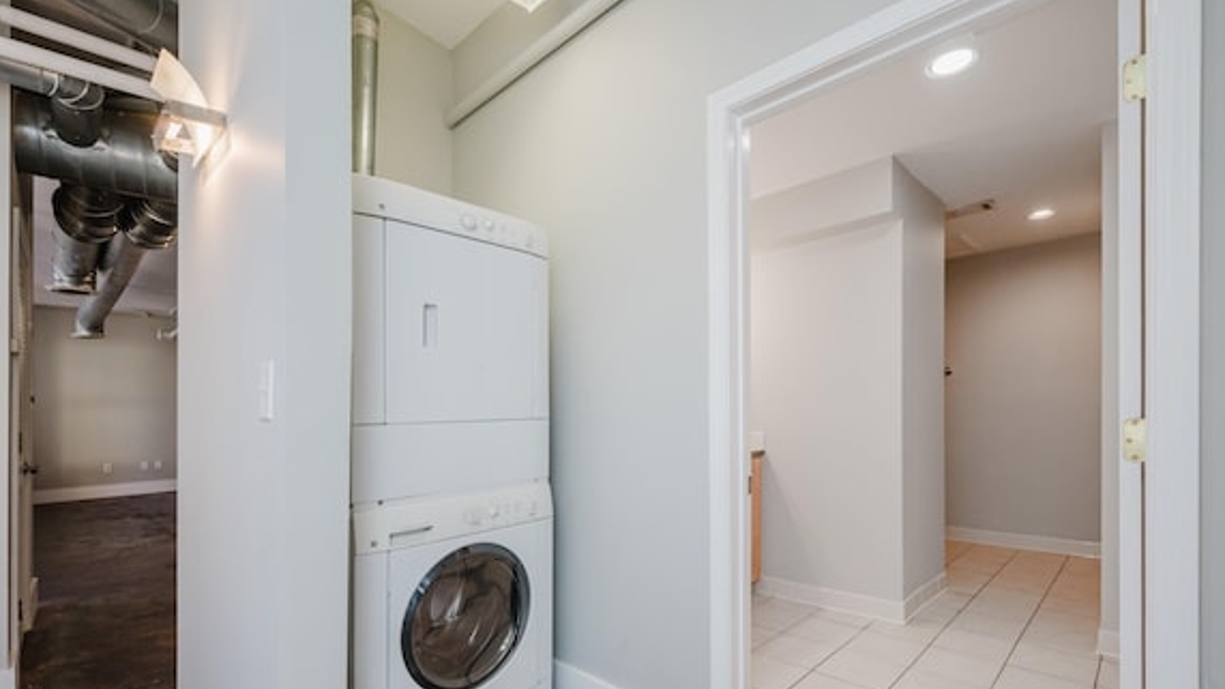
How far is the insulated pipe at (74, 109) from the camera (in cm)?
208.2
